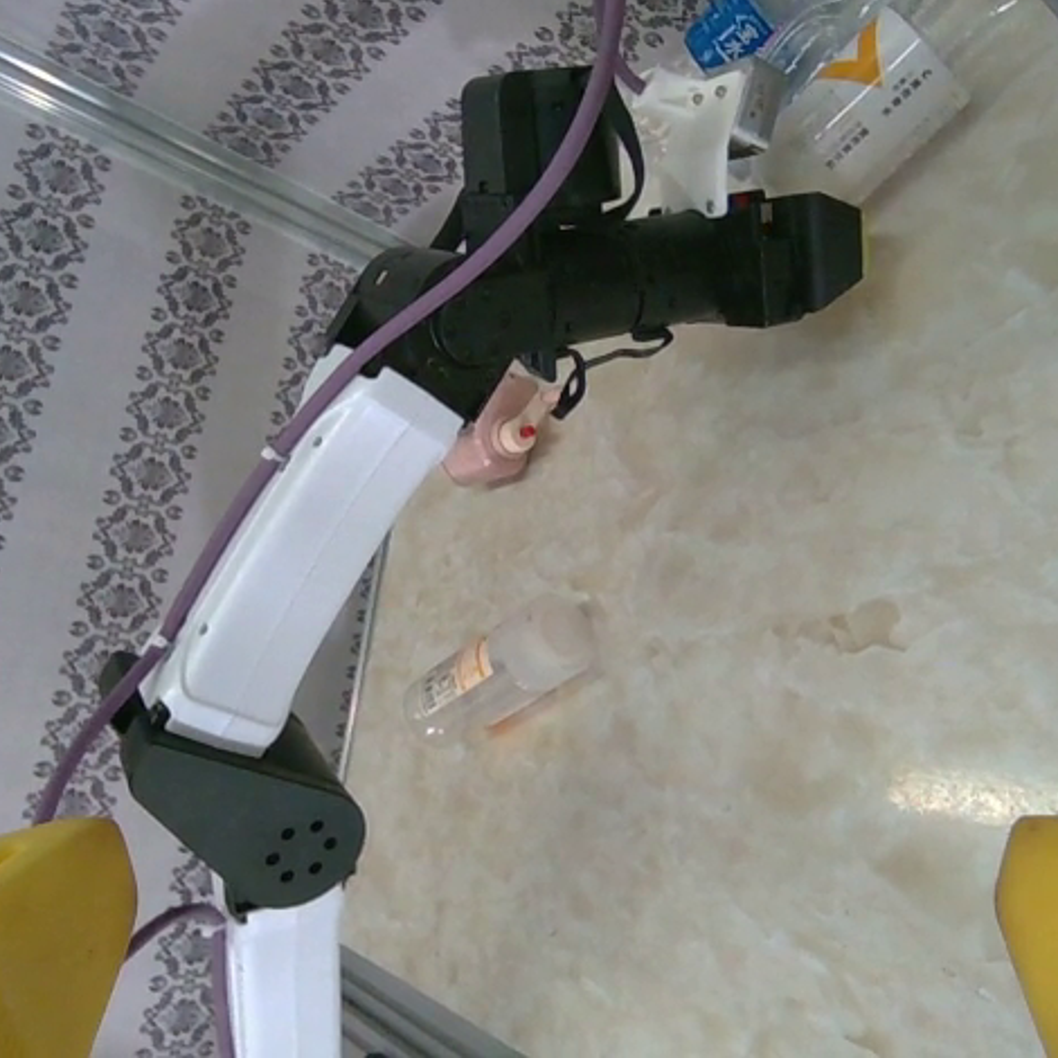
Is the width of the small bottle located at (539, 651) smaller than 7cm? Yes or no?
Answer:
Yes.
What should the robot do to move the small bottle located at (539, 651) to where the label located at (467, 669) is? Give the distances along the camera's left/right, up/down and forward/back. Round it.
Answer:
Left by 5cm, down by 2cm, forward by 3cm.
